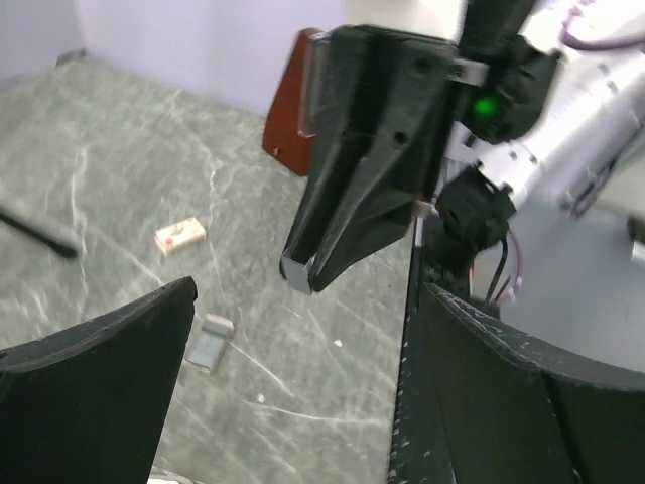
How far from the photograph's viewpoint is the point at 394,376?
1.419 ft

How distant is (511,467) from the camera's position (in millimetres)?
77

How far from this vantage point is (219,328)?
1.376ft

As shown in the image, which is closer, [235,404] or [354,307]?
[235,404]

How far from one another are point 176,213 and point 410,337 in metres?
0.344

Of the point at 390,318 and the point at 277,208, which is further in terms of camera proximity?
the point at 277,208

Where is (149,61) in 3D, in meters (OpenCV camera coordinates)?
(-0.342, -0.365, 0.778)

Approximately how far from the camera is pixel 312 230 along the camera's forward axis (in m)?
0.193

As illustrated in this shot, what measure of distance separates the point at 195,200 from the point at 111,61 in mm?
468

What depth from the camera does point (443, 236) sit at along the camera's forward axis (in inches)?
20.59

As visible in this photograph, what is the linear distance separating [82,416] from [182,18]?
31.25 inches

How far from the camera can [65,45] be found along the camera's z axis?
0.751 meters

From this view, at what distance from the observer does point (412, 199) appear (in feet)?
0.710

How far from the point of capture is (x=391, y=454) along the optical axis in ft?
1.233

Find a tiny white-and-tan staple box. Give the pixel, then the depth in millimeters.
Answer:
(180, 235), 486 millimeters

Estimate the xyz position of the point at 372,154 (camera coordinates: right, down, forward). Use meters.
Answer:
(0.024, -0.042, 0.186)

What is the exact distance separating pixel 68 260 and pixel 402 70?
433 mm

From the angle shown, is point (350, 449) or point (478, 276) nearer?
point (350, 449)
